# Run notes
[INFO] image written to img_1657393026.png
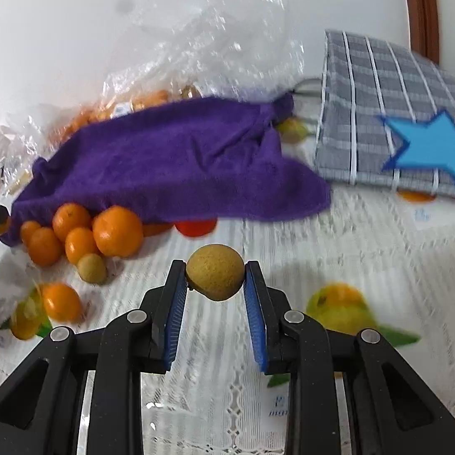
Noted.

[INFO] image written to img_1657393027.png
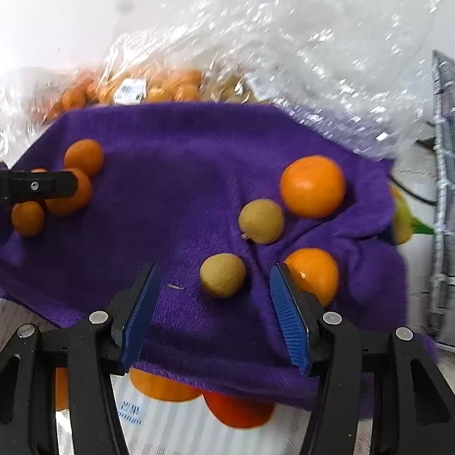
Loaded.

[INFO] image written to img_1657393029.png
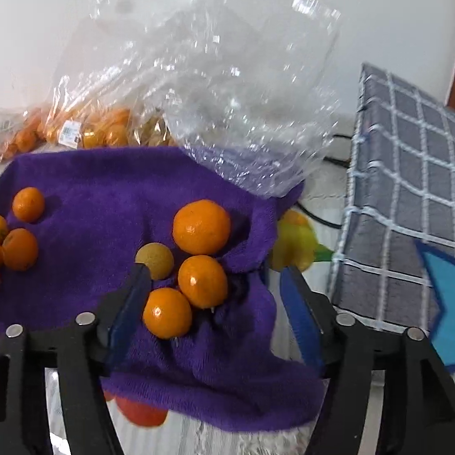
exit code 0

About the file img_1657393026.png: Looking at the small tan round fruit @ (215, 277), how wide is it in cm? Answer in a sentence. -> The width of the small tan round fruit @ (215, 277) is 2.7 centimeters.
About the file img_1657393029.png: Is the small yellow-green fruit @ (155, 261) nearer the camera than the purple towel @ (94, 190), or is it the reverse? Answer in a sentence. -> The small yellow-green fruit @ (155, 261) and the purple towel @ (94, 190) differ in depth, and the closer of them is the small yellow-green fruit.
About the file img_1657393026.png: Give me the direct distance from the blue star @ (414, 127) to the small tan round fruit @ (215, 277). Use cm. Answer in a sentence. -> The estimated distance from the small tan round fruit @ (215, 277) to the blue star @ (414, 127) is 26.9 centimeters.
